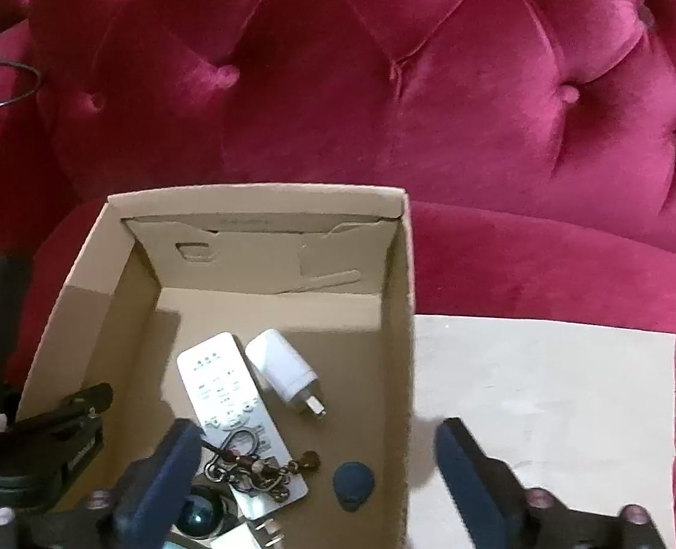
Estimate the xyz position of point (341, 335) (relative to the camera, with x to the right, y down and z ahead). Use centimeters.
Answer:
(0.3, 4.9, 29.7)

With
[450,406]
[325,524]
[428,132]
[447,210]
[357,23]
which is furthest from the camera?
[447,210]

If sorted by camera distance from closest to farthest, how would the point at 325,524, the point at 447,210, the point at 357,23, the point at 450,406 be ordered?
1. the point at 325,524
2. the point at 450,406
3. the point at 357,23
4. the point at 447,210

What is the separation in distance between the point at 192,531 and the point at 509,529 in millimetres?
202

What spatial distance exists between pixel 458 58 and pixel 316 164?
192mm

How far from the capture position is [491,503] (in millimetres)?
67

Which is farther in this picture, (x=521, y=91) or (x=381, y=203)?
(x=521, y=91)

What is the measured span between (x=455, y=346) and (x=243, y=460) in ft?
0.606

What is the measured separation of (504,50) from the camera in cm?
28.6

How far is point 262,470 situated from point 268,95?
34.7cm

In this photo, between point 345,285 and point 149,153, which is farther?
point 149,153

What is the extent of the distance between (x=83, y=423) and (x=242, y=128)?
13.22 inches

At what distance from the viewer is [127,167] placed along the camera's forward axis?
0.427m

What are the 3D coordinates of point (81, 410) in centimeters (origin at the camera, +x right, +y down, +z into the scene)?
(-14.7, 7.3, 16.6)

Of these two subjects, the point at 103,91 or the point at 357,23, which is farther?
the point at 103,91

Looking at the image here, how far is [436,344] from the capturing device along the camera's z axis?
11.45 inches

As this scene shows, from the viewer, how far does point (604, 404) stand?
246 millimetres

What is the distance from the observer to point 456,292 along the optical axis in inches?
12.71

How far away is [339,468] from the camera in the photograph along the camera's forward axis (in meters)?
0.232

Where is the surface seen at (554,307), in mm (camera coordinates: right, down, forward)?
(205, 25, 310)

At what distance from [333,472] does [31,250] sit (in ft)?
1.582

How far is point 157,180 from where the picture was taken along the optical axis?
0.438m

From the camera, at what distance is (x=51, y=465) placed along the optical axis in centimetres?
10.6
